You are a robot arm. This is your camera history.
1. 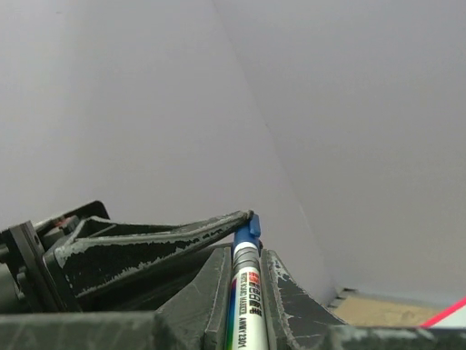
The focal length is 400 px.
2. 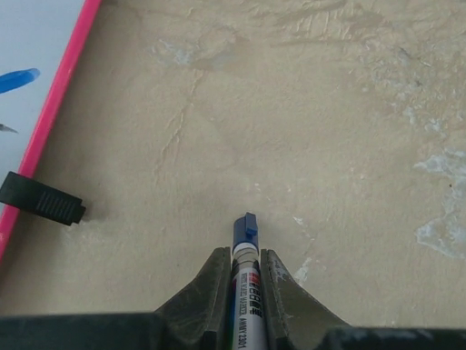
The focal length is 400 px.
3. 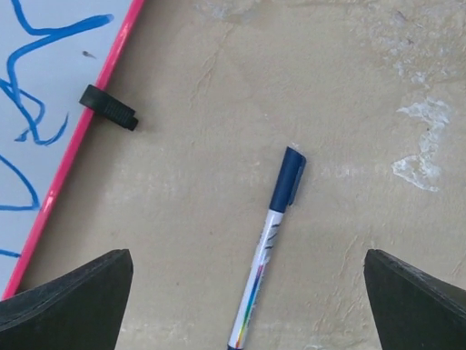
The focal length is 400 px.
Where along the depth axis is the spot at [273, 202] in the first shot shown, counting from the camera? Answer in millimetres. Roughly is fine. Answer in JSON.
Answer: {"answer_mm": 788}
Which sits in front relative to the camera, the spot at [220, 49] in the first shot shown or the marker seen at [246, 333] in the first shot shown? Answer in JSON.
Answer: {"answer": "marker seen at [246, 333] in the first shot shown"}
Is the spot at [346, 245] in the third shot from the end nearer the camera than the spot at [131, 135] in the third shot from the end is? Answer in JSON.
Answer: {"answer": false}
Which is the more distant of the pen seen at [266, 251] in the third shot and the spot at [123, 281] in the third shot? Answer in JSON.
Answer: {"answer": "pen seen at [266, 251] in the third shot"}
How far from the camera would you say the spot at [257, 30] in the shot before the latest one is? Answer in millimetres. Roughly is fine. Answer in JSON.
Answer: {"answer_mm": 211}
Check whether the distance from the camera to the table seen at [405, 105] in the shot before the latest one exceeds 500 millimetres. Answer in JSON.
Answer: {"answer": false}
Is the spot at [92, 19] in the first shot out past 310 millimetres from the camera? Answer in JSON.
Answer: {"answer": true}
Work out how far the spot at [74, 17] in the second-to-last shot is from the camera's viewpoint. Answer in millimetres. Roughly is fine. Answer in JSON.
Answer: {"answer_mm": 176}
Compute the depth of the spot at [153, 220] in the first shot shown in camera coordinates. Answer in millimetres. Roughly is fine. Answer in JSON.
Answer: {"answer_mm": 668}
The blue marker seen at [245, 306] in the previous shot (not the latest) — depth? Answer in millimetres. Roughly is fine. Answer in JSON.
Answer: {"answer_mm": 88}
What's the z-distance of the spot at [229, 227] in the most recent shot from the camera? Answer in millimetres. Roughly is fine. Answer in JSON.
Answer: {"answer_mm": 263}
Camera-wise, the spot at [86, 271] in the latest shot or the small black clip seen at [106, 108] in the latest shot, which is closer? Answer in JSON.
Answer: {"answer": "spot at [86, 271] in the latest shot"}
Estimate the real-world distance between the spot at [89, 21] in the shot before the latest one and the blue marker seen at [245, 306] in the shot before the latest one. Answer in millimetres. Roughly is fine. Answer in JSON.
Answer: {"answer_mm": 149}
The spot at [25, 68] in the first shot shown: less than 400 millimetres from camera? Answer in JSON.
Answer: {"answer": false}
